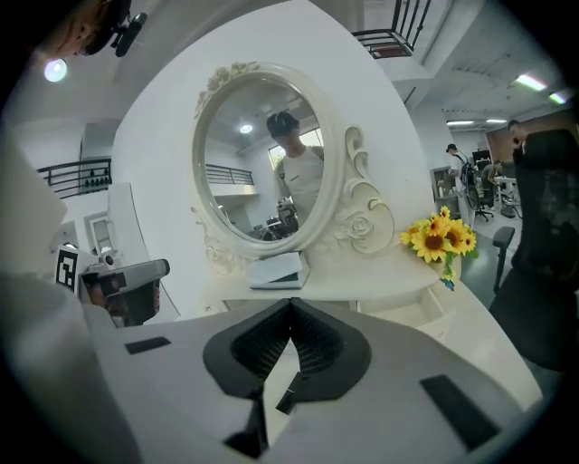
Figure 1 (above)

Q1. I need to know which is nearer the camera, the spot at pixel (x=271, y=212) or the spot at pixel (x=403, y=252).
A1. Closer: the spot at pixel (x=403, y=252)

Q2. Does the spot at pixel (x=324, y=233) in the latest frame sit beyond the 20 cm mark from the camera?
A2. Yes

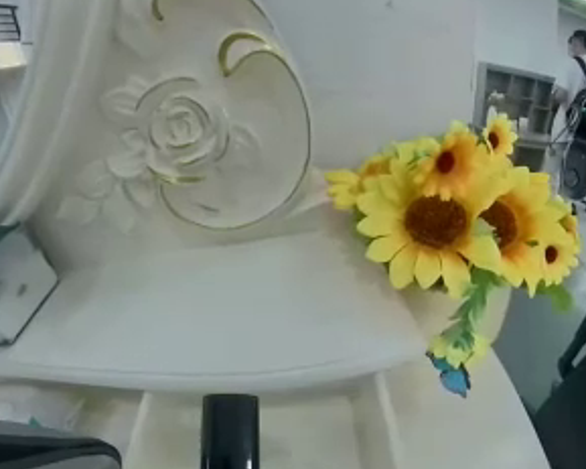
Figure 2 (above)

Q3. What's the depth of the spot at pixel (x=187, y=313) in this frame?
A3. 18.3 cm.

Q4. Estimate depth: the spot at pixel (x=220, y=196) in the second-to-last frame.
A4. It's about 46.6 cm away.

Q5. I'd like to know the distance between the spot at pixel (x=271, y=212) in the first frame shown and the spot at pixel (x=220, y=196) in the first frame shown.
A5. Just about 21.9 cm.

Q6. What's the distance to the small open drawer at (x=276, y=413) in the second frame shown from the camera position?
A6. Roughly 18.9 cm from the viewpoint.

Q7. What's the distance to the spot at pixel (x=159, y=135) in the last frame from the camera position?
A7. I'd say 18.9 cm.

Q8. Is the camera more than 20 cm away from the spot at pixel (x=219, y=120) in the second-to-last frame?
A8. Yes

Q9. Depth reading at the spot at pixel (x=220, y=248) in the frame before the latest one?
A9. 48.3 cm or so.

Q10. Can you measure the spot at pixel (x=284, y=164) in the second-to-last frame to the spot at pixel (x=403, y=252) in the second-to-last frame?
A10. Somewhere around 39.5 cm.

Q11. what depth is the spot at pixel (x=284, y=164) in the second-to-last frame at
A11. The depth is 36.8 cm.

